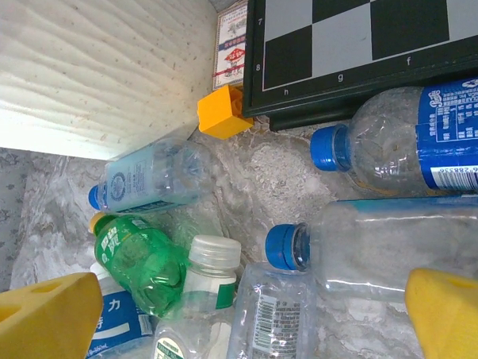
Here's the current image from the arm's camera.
If two balls were rolled at equal speed straight from the camera, one to the white-capped bottle at (205, 268) and one to the blue-labelled bottle at (440, 136), which object would be hit first, the blue-labelled bottle at (440, 136) or the white-capped bottle at (205, 268)? Answer: The blue-labelled bottle
A lid slides in horizontally and hides the blue-labelled bottle at (440, 136) only after hiding the white-capped bottle at (205, 268). From which side of the image does it enter: left or right? Answer: Left
If the blue-labelled bottle at (440, 136) slides left in the image, does the sideways gap between it and the small yellow cube at (222, 112) get smaller? Answer: Yes
